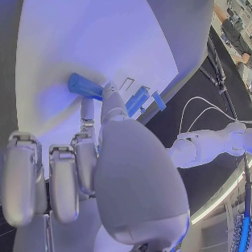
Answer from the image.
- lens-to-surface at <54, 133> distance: 12.8 centimetres
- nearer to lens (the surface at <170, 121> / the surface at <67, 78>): The surface at <67, 78>
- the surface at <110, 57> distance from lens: 10.2 centimetres
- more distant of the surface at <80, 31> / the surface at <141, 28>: The surface at <141, 28>
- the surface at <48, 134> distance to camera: 12.0 centimetres
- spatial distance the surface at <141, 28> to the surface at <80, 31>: 6.7 centimetres
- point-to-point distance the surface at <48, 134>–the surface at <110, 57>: 11.1 centimetres
